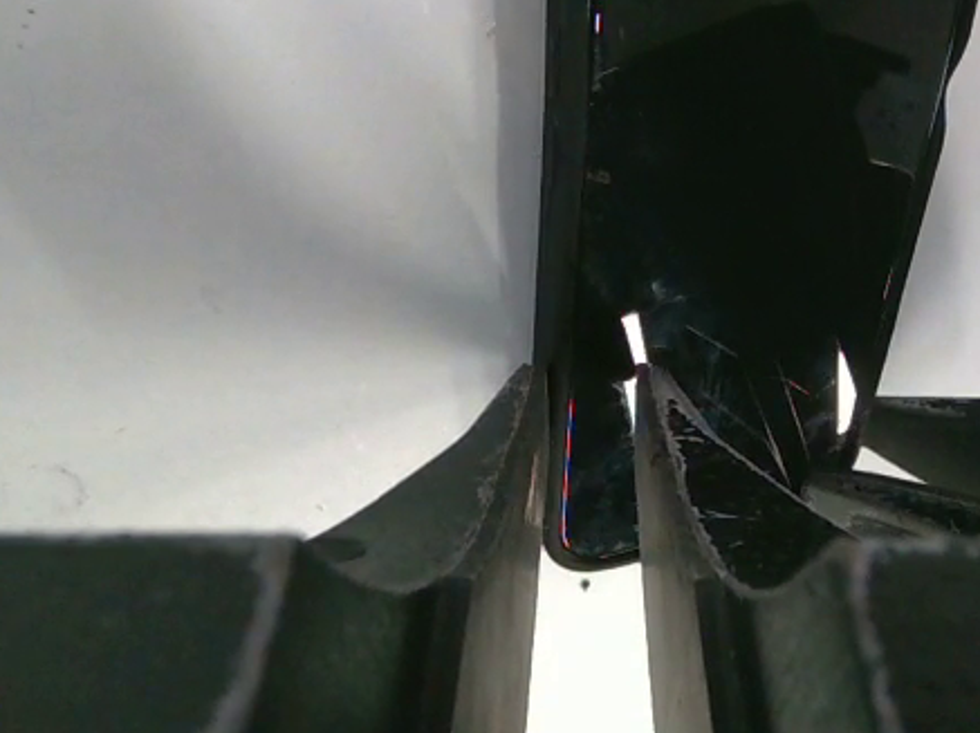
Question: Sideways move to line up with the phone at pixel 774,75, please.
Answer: Right: 32 millimetres.

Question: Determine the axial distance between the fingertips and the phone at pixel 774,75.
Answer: About 36 millimetres.

